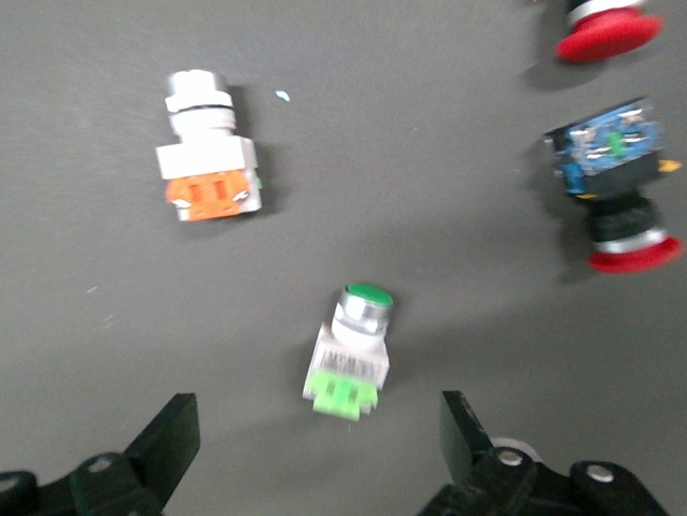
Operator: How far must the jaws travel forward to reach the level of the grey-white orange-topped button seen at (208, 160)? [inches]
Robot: About 1.1 in along the axis.
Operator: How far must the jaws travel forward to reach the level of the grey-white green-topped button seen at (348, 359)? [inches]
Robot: About 1.6 in along the axis.
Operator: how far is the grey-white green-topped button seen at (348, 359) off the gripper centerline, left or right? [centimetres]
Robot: Estimate: 1.1 cm right.
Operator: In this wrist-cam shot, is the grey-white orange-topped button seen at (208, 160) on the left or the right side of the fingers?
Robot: Hmm, left.
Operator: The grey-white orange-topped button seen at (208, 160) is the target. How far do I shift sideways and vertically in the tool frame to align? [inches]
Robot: Move the gripper 2.0 in left and 4.1 in up.
